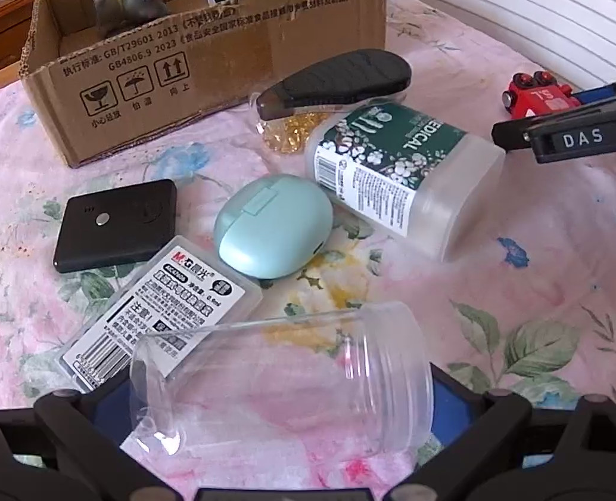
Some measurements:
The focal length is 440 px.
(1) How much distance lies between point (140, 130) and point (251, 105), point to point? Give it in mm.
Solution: About 75mm
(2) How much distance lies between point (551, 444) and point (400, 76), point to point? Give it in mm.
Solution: About 188mm
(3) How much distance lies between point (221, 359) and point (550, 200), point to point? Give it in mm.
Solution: About 209mm
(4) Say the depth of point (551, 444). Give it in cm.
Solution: About 8.3cm
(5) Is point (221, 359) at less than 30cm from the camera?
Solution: Yes
